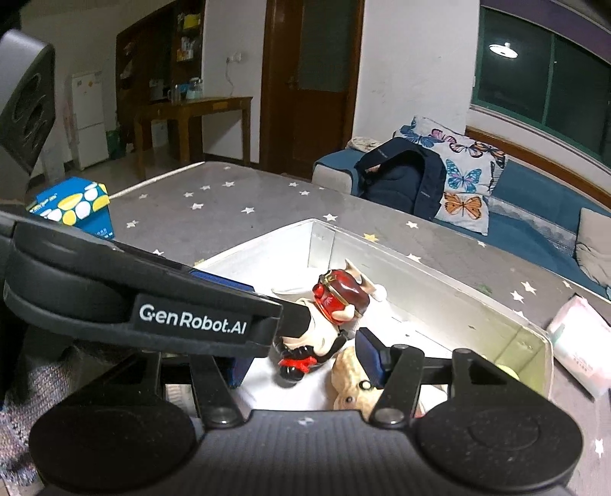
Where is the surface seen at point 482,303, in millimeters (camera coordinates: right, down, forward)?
(156, 34, 215)

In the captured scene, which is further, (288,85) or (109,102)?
(109,102)

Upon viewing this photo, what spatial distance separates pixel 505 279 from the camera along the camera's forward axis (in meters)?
0.361

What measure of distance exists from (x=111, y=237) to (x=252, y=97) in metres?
2.233

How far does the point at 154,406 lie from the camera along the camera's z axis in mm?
54

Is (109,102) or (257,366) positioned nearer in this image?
(257,366)

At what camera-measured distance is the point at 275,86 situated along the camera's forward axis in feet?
6.636

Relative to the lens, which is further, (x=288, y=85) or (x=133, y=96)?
(x=133, y=96)

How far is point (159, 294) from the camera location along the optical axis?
0.203 ft

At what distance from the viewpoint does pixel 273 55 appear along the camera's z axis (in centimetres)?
183.6

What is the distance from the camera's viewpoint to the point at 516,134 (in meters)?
1.542

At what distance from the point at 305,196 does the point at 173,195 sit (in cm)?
26.6

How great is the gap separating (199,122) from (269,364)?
2.943 m

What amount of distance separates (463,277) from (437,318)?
0.146 meters

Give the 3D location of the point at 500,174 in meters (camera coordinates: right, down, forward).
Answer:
(1.163, -0.537, 1.337)

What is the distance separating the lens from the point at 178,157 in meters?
3.006

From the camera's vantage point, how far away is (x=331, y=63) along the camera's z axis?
72.43 inches
